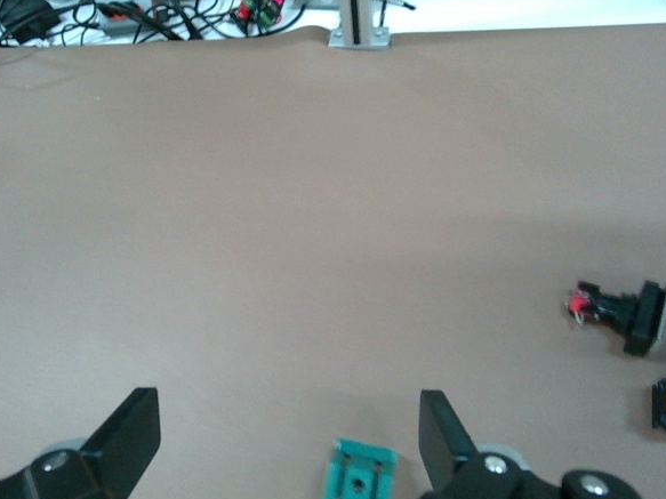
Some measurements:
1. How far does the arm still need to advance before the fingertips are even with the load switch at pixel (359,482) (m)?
0.11 metres.
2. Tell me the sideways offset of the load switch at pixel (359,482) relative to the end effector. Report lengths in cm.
Right: 4 centimetres.
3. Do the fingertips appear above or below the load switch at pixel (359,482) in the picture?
Above.
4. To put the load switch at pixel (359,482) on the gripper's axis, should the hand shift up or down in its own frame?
Down.
